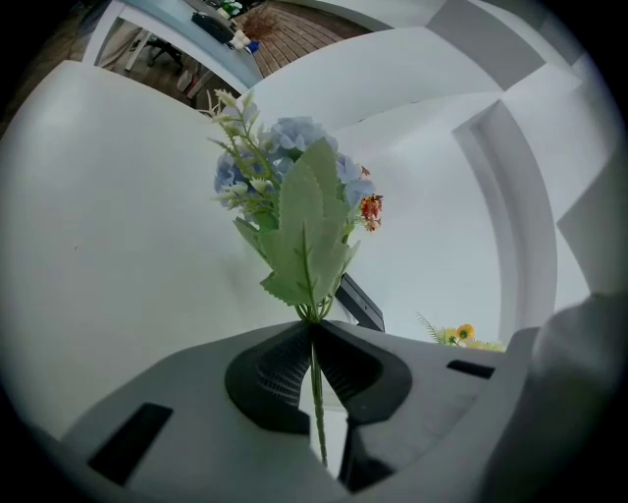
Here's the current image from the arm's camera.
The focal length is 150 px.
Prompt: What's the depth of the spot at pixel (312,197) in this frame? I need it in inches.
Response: 3.3 in

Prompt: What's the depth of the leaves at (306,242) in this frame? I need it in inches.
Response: 3.4 in

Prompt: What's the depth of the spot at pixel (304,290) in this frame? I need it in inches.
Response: 3.7 in

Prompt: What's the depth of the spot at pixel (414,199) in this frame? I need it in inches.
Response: 15.6 in

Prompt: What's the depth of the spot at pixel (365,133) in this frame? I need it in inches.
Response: 11.9 in

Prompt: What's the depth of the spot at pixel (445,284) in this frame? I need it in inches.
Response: 14.9 in

